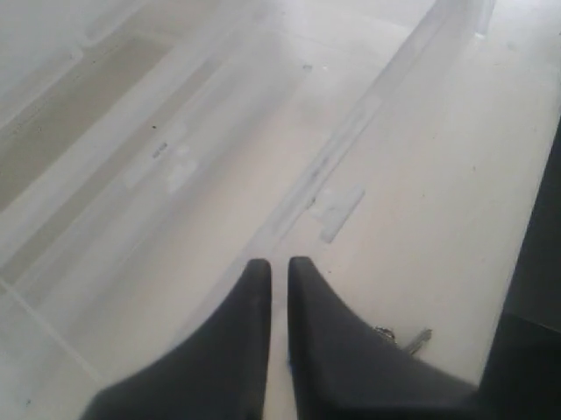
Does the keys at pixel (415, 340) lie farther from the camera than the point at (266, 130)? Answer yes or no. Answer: no
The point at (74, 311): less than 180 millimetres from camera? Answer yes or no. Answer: no
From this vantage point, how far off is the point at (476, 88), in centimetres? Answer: about 34.0 centimetres
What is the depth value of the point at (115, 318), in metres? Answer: about 0.304 metres
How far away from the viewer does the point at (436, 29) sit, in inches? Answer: about 15.3 inches
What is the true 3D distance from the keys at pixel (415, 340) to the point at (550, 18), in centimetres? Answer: about 29.4 centimetres
